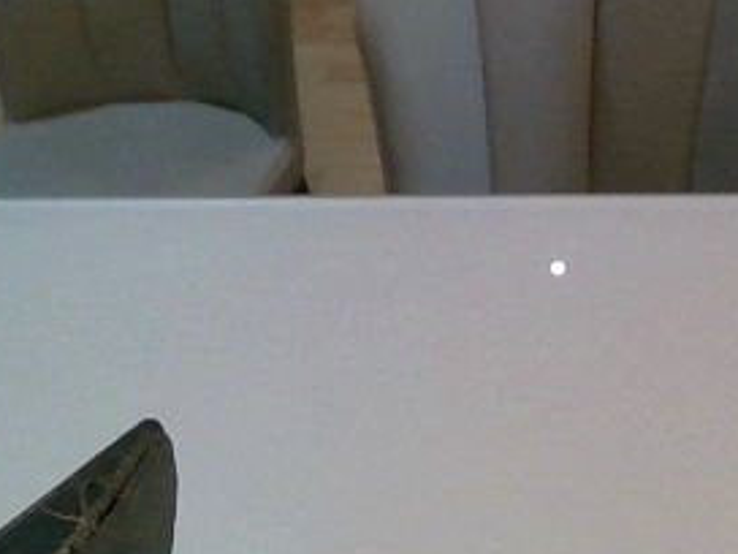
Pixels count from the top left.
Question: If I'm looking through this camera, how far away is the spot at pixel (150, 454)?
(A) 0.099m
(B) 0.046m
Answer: (A) 0.099m

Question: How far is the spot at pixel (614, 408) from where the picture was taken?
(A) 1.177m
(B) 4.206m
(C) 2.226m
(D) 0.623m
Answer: (D) 0.623m

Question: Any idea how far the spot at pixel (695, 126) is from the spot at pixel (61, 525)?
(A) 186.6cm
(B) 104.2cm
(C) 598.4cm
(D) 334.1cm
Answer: (B) 104.2cm

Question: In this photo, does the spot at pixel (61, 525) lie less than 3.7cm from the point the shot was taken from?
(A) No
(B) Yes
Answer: (A) No

